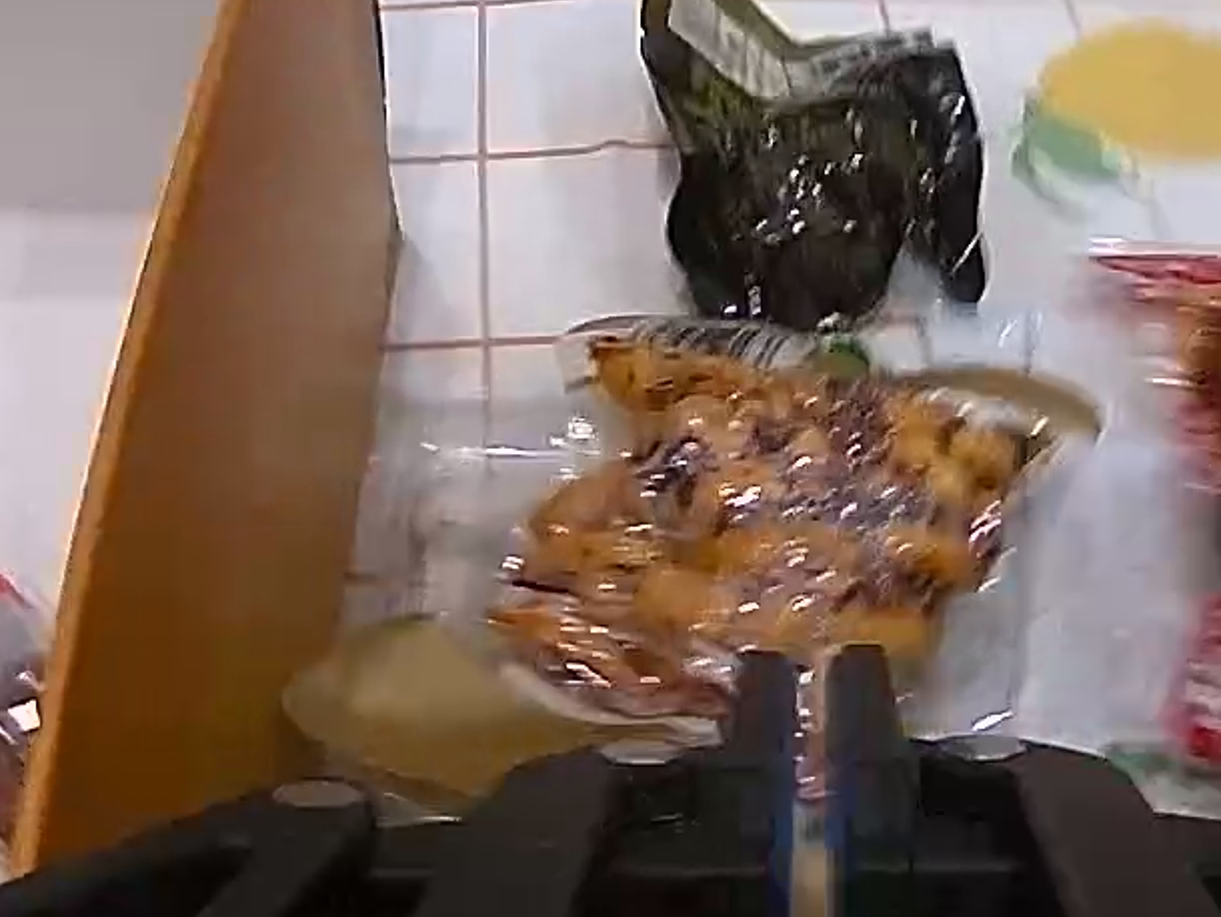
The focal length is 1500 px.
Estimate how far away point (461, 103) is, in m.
0.32
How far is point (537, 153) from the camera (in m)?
0.31
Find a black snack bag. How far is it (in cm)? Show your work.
Location: (829, 161)
Opposite edges: (672, 138), (969, 94)
Size in pixels = sqrt((969 - 672)^2 + (138 - 94)^2) = 300 px
Real size: about 6.1 cm
Depth = focal length * real size / size in pixels = 1500 * 6.1 / 300 = 30.5 cm
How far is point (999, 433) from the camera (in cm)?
23.2
